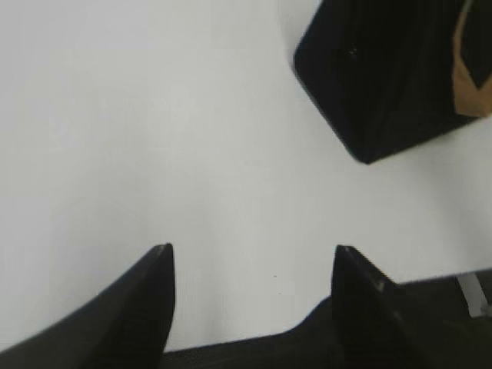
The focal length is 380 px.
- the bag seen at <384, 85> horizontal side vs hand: Right
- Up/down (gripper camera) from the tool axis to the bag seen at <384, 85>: Up
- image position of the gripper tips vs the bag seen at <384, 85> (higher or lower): Lower
